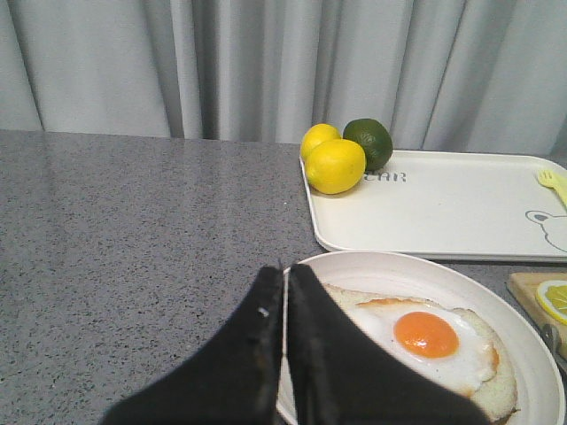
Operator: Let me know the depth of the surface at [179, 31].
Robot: about 0.625 m
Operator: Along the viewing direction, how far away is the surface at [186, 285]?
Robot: about 0.371 m
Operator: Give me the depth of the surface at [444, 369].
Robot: about 0.279 m
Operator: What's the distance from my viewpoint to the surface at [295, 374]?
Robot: about 0.097 m
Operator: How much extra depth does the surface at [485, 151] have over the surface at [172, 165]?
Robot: about 0.165 m
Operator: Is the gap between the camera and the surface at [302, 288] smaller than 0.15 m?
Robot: yes
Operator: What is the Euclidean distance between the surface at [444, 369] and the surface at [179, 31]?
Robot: about 0.549 m
